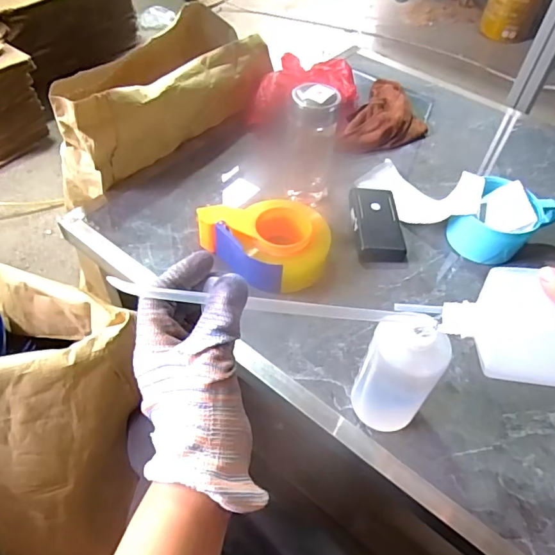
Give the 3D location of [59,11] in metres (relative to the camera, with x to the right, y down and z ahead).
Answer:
(-0.705, -0.860, 1.527)

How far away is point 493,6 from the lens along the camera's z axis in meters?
2.222

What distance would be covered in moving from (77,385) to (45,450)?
0.095m

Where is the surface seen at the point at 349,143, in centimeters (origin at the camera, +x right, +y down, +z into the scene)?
(12.4, -23.0, 81.0)

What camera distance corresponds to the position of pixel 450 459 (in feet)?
1.658

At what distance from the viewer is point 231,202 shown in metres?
0.744

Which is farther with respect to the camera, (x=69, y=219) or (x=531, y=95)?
(x=531, y=95)

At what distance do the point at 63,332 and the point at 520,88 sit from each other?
51.61 inches

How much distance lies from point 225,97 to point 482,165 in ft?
1.514

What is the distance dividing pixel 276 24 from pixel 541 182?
5.860 ft

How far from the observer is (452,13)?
95.64 inches

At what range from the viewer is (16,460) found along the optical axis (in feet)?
1.876

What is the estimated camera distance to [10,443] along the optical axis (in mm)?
568

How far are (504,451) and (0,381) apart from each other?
564 mm

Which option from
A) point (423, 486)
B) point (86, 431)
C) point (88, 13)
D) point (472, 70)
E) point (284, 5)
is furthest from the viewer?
point (284, 5)

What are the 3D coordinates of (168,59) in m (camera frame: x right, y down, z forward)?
(-0.189, -0.378, 0.818)

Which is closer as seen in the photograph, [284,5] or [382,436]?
[382,436]

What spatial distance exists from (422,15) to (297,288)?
2306 mm

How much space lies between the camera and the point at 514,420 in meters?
0.538

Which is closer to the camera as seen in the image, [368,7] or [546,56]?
[546,56]

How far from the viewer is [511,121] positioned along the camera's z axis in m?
0.928

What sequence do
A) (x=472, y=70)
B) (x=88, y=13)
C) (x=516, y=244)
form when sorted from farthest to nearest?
(x=472, y=70)
(x=88, y=13)
(x=516, y=244)

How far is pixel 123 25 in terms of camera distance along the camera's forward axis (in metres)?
1.874
